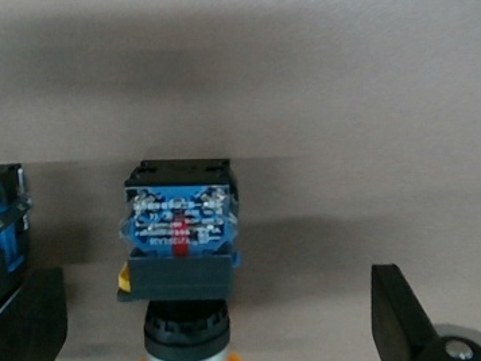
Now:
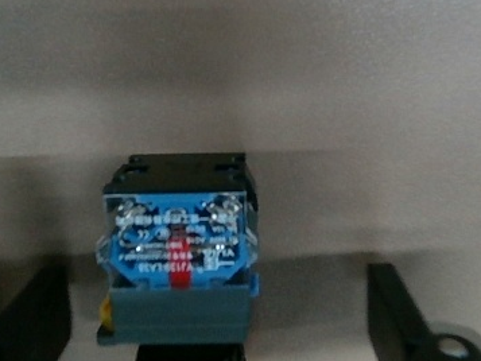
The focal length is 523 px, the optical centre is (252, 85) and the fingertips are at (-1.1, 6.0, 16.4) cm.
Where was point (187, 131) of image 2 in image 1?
[186, 140]
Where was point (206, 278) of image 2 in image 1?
[199, 249]
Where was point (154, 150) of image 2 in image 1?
[160, 155]
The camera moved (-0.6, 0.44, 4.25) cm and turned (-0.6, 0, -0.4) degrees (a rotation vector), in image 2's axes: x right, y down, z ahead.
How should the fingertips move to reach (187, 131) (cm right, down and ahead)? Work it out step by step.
Same point in image 1: (186, 140)
Lens distortion: small
With the camera's turn undone = (186, 140) rotated by (0.6, 0, 0.4) degrees = (186, 134)
Shift in y = 134 - 131 = 3 px, too small to triangulate
Estimated depth: about 14.4 cm
Right of the camera = (x - centre x) * depth / focal length = (187 - 252) * 14.4 / 523 = -1.8 cm
Down from the camera = (y - centre y) * depth / focal length = (131 - 85) * 14.4 / 523 = 1.3 cm
From the fingertips = (right, down, depth) - fingertips = (-1.8, 1.3, 14.4) - (-1.1, 6.0, 16.4) = (-0.7, -4.7, -2.0) cm
Between the fingers? no
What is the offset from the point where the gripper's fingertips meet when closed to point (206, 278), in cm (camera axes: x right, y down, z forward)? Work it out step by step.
Same point in image 1: (199, 249)
Lens distortion: small
With the camera's turn undone = (199, 249) rotated by (0.6, 0, 0.4) degrees = (198, 243)
Shift in y = 243 - 278 = -35 px
Pixels from centre = 243 - 85 = 158 px
Depth = (focal length * move down - pixels from centre * move ahead) / shift = (523 * 0.44 - 158 * 4.25) / (-35) = (230.12 - 671.5) / (-35) = -441.38 / (-35) = 12.6 cm
Right of the camera = (x - centre x) * depth / focal length = (206 - 252) * 12.6 / 523 = -1.1 cm
Down from the camera = (y - centre y) * depth / focal length = (278 - 85) * 12.6 / 523 = 4.6 cm
From the fingertips = (right, down, depth) - fingertips = (-1.1, 4.6, 12.6) - (-1.1, 6.0, 16.4) = (0.0, -1.4, -3.8) cm
Between the fingers? maybe
